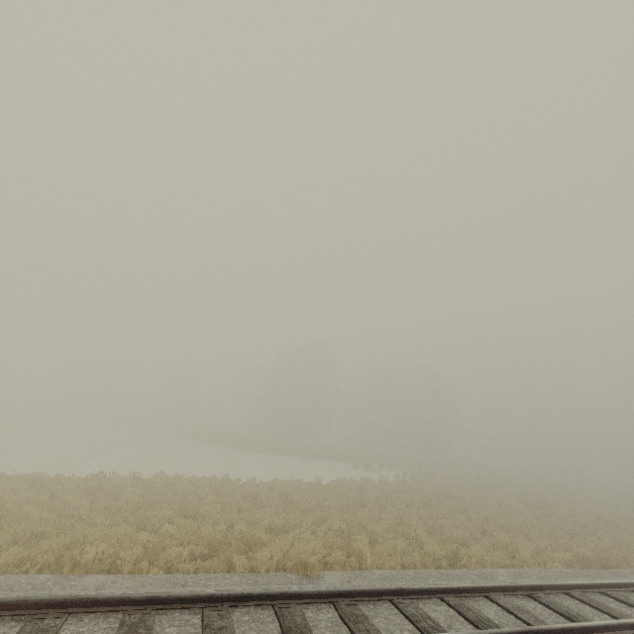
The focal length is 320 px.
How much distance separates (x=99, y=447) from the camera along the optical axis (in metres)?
31.1

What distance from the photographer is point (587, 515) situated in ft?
65.6

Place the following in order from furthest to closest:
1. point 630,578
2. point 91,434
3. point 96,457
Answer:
point 91,434 → point 96,457 → point 630,578

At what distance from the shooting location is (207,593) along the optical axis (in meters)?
5.52

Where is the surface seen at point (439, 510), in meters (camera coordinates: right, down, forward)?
(6.65, 10.53, 17.23)

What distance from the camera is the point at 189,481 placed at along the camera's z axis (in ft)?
55.4

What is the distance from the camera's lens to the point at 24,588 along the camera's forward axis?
5.70m

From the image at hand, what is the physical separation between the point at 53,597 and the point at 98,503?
7.40m

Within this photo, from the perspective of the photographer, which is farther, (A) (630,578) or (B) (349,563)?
(A) (630,578)

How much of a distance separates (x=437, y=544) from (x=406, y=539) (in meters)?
1.16

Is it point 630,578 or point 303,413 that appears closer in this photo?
point 630,578

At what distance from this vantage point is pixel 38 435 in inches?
1359

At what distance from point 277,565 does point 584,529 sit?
55.0 ft

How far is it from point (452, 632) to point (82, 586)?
6.69m

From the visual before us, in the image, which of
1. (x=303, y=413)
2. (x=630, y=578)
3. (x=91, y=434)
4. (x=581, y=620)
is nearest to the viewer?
(x=581, y=620)

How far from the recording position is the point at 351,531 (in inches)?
461

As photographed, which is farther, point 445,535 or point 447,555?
point 445,535

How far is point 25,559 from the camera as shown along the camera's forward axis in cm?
716
